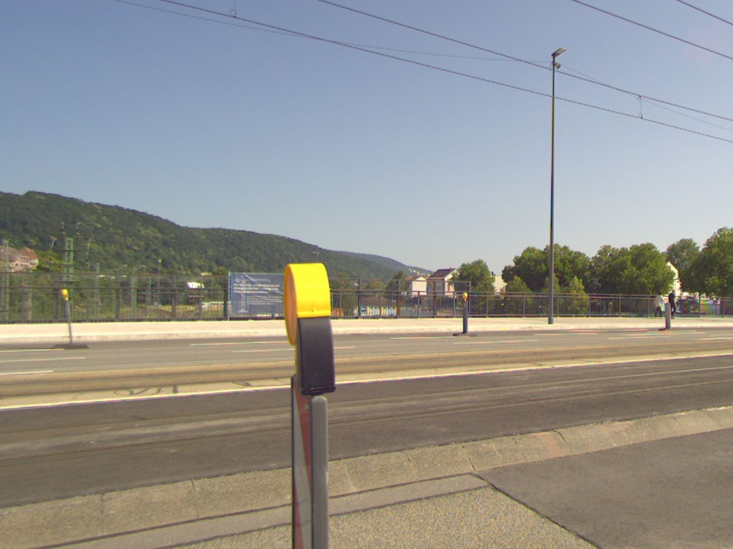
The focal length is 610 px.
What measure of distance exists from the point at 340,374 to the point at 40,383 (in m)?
3.62

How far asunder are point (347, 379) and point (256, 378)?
119 centimetres

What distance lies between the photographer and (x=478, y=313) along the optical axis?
1214 inches

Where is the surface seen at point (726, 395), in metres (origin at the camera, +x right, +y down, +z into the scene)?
(4.11, 1.33, 6.53)

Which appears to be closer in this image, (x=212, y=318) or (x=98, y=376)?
(x=98, y=376)

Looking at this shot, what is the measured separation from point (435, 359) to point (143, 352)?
269 inches

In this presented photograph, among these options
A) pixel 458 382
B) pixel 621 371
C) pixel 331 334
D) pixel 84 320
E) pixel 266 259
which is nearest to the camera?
pixel 266 259

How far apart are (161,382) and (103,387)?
2.04ft

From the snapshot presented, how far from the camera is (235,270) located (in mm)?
26911

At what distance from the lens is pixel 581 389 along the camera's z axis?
23.4 feet

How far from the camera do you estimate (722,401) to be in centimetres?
639

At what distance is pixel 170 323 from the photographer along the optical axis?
74.3 feet

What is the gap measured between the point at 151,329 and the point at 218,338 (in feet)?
12.5

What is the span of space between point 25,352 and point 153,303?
37.4 feet

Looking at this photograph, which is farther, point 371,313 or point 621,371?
point 371,313

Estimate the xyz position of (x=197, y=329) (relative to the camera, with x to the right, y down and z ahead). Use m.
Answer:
(-5.52, 1.77, 21.43)

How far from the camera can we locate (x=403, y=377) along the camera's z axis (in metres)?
7.92

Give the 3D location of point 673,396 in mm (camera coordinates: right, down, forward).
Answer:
(3499, 1341, 6599)

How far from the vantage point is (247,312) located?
1068 inches

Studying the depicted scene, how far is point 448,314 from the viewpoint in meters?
29.9

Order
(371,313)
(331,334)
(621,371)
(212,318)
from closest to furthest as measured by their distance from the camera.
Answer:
(621,371), (331,334), (212,318), (371,313)

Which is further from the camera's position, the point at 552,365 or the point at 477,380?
the point at 552,365

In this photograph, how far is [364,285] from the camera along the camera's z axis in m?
29.0
